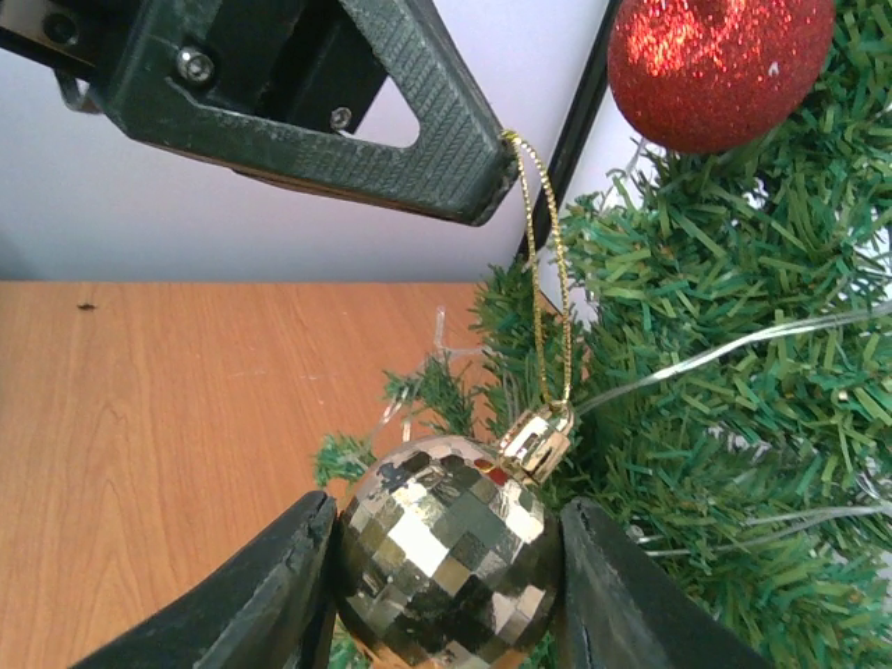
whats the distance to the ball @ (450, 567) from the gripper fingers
19 millimetres
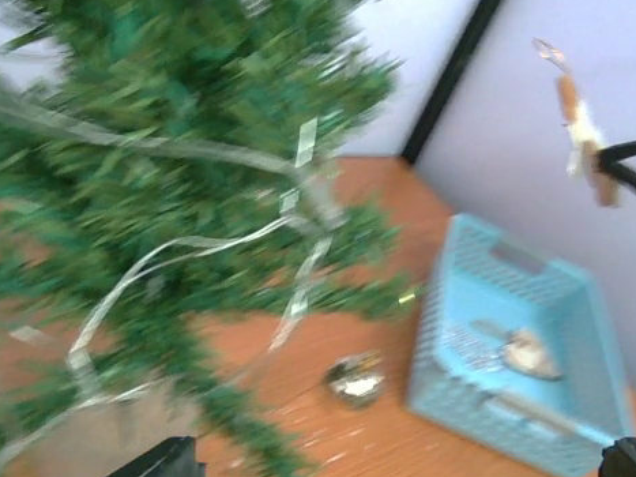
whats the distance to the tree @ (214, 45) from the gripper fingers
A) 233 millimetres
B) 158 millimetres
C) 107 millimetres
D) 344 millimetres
B
